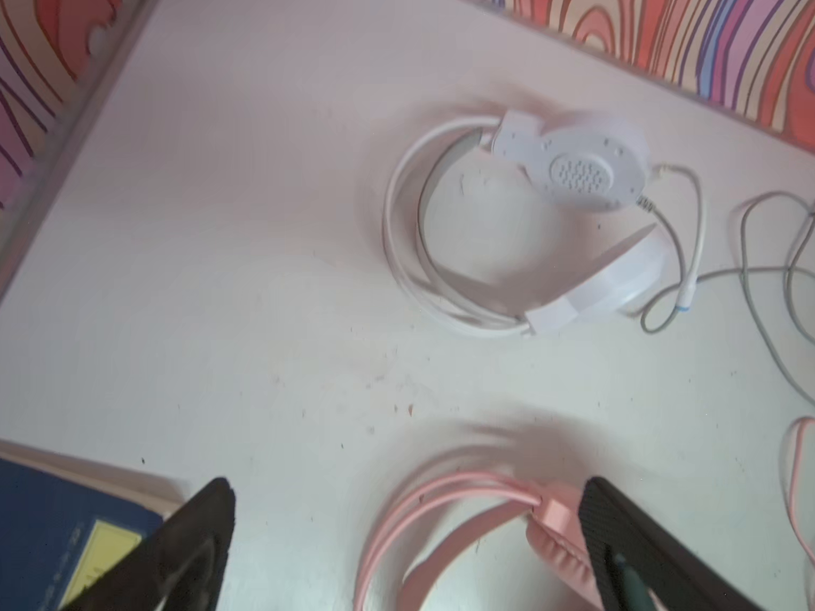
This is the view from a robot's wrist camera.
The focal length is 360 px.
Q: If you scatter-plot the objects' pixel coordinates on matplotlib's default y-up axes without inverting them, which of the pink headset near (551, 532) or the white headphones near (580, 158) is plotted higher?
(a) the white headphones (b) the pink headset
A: b
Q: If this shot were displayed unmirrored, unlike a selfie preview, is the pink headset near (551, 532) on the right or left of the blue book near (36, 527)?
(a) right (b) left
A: a
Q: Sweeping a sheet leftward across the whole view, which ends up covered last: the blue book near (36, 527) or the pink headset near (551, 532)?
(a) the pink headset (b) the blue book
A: b
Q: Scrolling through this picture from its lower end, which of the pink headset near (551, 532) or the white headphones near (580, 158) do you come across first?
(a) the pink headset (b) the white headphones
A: a
